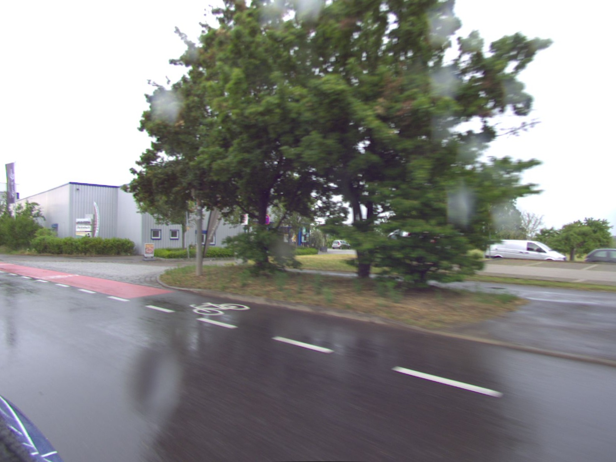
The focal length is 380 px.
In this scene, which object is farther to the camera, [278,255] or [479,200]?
[278,255]

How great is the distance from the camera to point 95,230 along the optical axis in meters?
31.0

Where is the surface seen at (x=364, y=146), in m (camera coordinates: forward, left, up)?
(8.39, -1.25, 1.80)

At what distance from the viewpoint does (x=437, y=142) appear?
7.60 m

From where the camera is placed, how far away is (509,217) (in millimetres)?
7424

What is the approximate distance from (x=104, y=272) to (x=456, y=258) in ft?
44.6

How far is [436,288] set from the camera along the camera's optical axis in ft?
26.7

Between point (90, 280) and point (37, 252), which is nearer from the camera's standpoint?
point (90, 280)

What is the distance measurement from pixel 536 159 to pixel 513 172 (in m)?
0.85

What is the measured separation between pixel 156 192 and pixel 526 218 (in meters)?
10.4

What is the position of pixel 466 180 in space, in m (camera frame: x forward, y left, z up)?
(7.35, -3.09, 0.96)

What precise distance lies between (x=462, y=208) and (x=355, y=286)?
295 centimetres

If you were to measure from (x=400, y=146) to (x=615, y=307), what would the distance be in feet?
17.0

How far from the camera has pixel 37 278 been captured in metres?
13.5

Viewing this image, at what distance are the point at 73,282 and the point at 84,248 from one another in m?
18.8

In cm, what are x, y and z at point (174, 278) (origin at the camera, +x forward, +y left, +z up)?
(1164, 395, -139)

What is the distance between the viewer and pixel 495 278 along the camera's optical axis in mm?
11356

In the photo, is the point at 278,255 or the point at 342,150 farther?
the point at 278,255

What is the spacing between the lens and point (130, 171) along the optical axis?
1176 cm

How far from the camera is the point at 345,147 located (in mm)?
7158

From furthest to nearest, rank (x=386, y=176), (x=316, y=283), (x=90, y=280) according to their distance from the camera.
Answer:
(x=90, y=280)
(x=316, y=283)
(x=386, y=176)

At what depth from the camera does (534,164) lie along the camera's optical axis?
773 cm

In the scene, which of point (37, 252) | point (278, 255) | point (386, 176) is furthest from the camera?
point (37, 252)
